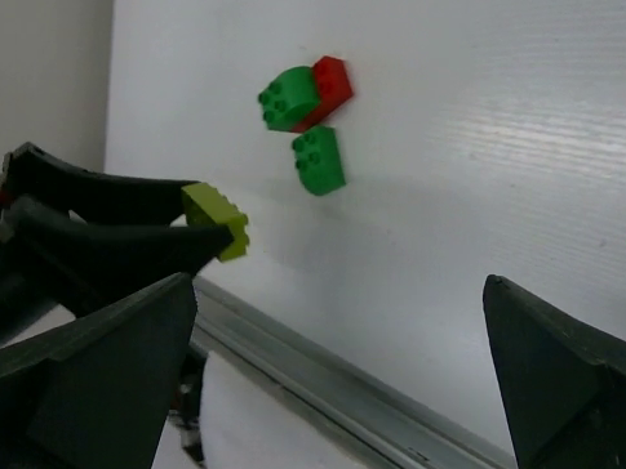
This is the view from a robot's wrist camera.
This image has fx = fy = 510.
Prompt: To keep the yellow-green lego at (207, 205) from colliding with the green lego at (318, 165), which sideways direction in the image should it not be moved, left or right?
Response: Right.

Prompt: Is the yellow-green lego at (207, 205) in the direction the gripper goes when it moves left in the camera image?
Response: Yes.

